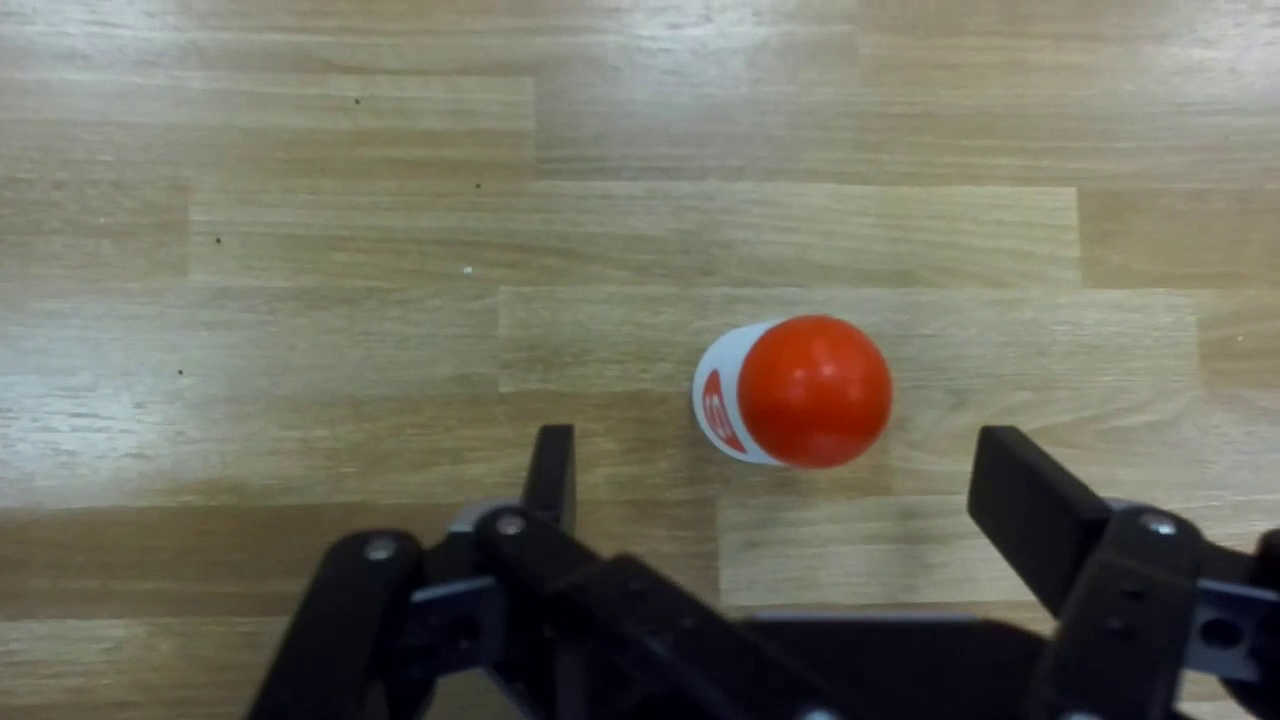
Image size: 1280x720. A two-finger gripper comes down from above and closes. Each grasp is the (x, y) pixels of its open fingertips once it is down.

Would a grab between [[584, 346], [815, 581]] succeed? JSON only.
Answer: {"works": false, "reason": "slips"}

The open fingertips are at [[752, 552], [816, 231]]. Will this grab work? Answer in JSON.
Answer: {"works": true}

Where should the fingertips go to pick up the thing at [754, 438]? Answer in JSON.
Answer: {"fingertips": [[778, 509], [780, 273]]}

